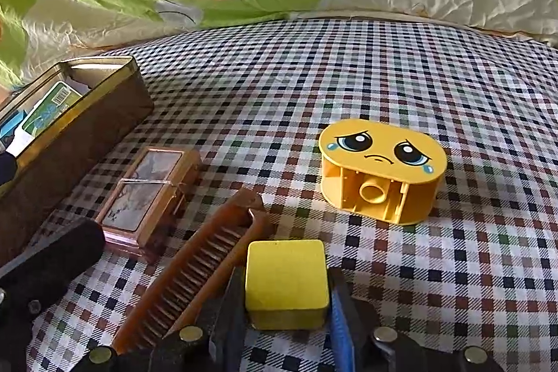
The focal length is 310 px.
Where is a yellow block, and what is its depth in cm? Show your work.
Position in the image: (285, 272)
Endpoints: (245, 285), (327, 285)
Size in the image = 327 - 245 = 82 px
Actual size ≈ 2.9 cm
Depth = focal length · actual size / size in the image = 310 · 2.9 / 82 = 11.0 cm
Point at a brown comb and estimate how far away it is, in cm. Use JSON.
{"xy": [200, 270], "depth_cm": 12.6}
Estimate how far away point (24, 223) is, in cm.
15.9
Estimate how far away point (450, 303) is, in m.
0.112
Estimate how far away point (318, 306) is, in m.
0.097
